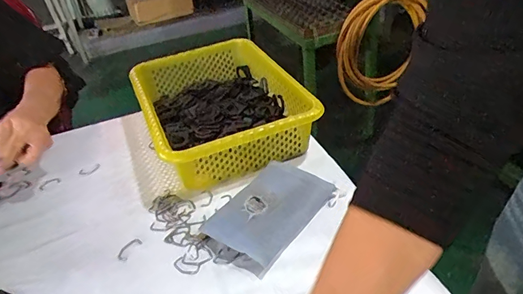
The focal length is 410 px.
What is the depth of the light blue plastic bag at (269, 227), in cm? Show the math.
Edges: (327, 181), (248, 270)
True size ≈ 16.0 cm
Size in the image = √((327 - 248)² + (270 - 181)²) = 119 px
Distance = focal length · true size / size in the image = 410 · 16.0 / 119 = 55.1 cm
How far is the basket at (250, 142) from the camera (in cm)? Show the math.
Edges: (158, 156), (319, 100)
True size ≈ 30.4 cm
Size in the image = √((319 - 158)² + (156 - 100)²) = 170 px
Distance = focal length · true size / size in the image = 410 · 30.4 / 170 = 73.3 cm
